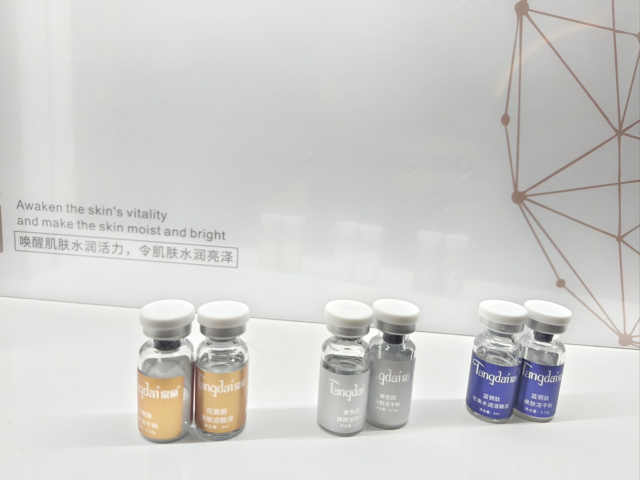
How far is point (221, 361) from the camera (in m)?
0.13
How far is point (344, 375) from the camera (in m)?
0.13
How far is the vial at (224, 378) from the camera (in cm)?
13.6
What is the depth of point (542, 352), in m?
0.15
